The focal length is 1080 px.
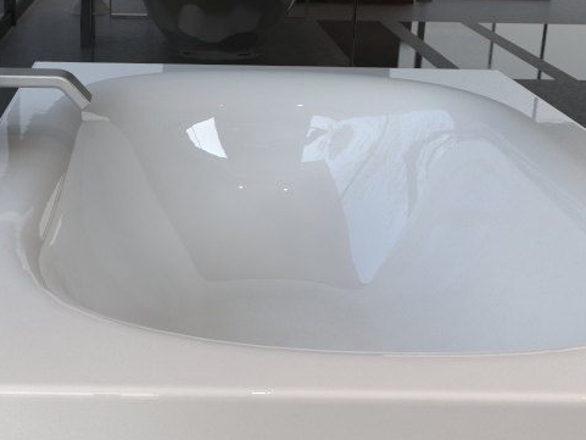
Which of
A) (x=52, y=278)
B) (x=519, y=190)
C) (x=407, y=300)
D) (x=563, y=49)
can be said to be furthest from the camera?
(x=563, y=49)

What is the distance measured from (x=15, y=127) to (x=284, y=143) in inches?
34.2

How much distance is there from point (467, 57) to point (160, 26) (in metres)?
1.21

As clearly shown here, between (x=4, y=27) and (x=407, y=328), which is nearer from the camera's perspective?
(x=407, y=328)

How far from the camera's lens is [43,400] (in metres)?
1.21

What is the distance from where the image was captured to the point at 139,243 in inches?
103

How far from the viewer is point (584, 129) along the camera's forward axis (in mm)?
2517

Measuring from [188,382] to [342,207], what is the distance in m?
1.70

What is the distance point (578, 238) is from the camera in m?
2.04

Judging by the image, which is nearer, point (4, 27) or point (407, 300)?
point (407, 300)

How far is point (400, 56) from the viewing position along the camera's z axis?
432 centimetres

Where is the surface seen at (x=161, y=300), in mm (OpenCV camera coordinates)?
(-304, 186, 2483)

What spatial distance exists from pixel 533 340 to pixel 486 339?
0.52 feet

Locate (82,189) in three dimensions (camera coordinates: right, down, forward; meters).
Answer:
(-0.43, -0.06, 2.19)

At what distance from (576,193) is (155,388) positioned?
3.82 ft

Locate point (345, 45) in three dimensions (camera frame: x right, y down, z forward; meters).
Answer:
(0.20, -0.68, 4.29)

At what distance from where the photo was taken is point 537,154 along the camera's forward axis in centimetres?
236

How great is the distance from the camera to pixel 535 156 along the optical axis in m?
2.36

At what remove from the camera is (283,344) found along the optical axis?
8.08ft

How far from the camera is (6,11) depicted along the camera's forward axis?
13.4 feet

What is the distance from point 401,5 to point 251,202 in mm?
1639

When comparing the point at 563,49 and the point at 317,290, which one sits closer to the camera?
the point at 317,290

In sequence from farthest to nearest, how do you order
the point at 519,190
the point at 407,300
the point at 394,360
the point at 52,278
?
the point at 407,300
the point at 519,190
the point at 52,278
the point at 394,360
